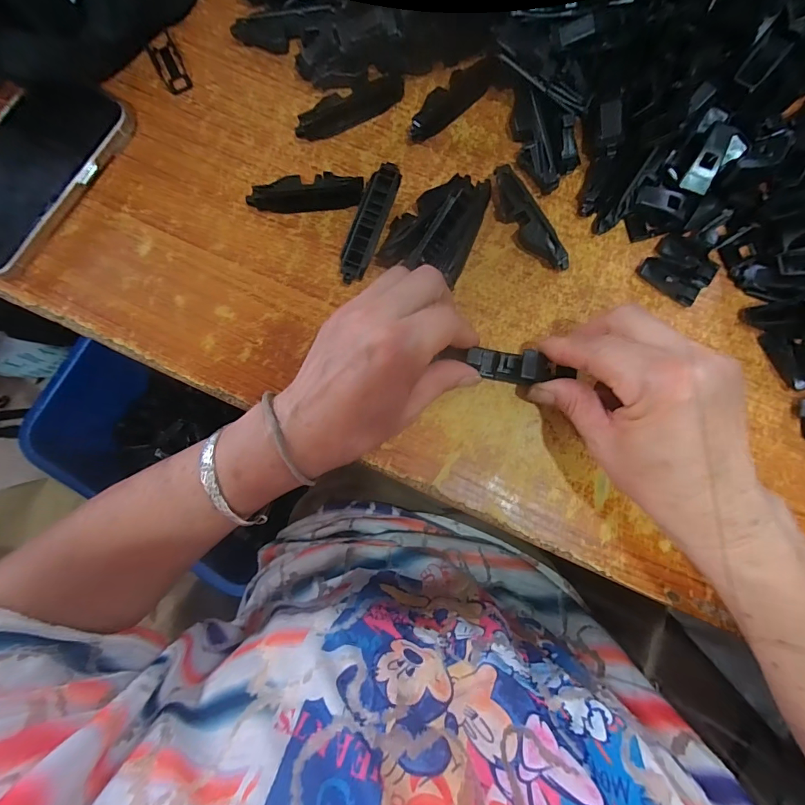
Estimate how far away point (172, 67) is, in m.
0.295
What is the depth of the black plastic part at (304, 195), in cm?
28.3
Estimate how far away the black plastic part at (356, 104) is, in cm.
28.9
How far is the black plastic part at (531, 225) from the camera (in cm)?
27.6
